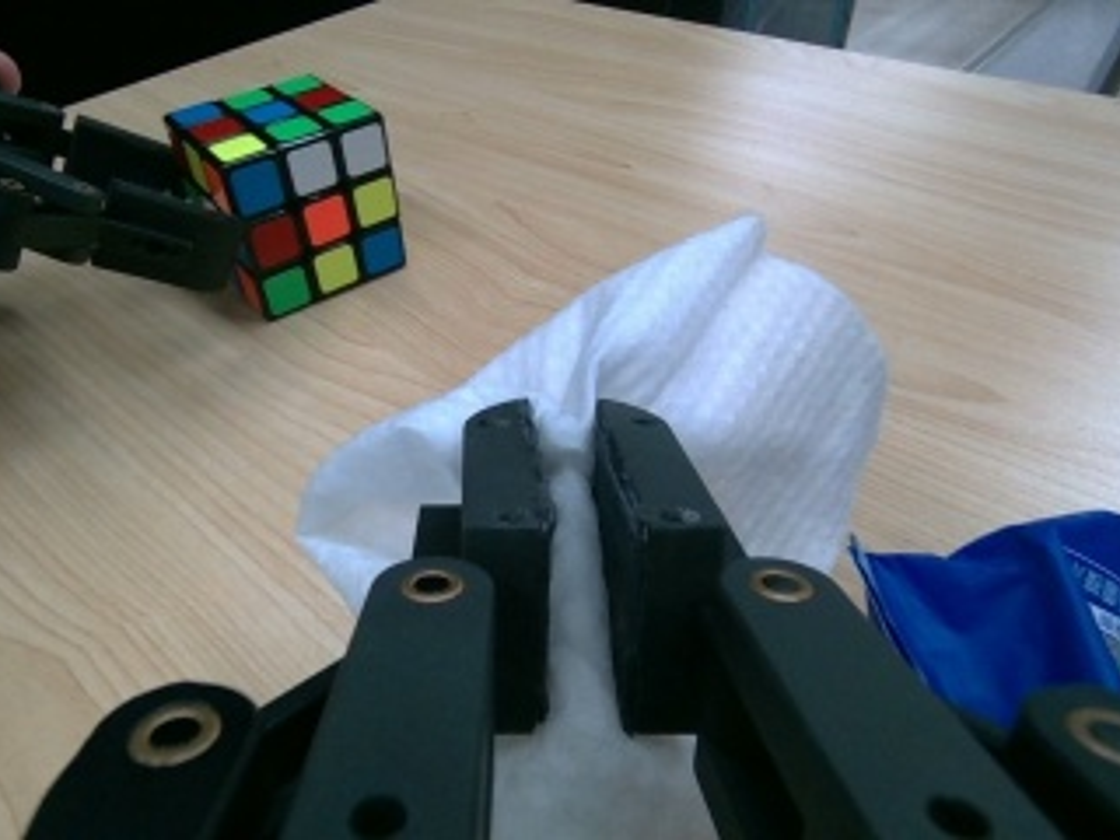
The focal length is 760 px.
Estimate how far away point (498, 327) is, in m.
0.250
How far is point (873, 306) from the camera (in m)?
0.245
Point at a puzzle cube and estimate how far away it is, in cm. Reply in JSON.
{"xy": [281, 148], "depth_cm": 22.8}
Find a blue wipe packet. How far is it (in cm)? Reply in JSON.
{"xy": [1090, 596], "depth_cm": 11.2}
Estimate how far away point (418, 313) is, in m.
0.258
